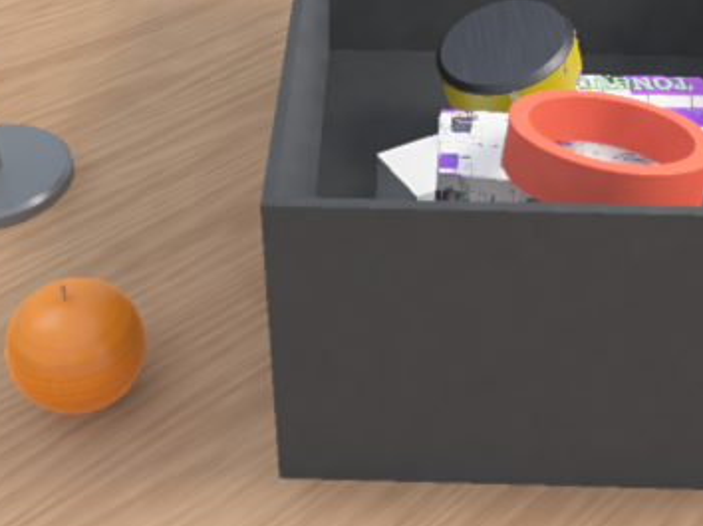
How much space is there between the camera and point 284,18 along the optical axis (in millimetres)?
821

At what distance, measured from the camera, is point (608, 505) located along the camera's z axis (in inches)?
18.95

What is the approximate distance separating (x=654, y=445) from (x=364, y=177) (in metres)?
0.27

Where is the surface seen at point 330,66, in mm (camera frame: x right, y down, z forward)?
(-16, -150, 761)

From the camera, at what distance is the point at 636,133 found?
0.49 m

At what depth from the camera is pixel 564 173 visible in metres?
0.43

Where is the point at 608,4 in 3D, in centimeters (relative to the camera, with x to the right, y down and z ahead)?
(19.4, -19.4, 74.5)

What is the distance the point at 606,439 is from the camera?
464 millimetres

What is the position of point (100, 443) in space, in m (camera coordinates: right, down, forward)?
(-0.124, 0.089, 0.506)

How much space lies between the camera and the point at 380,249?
38.9 centimetres

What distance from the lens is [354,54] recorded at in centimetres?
77.4

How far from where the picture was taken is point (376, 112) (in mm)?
715

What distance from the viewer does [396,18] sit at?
759mm
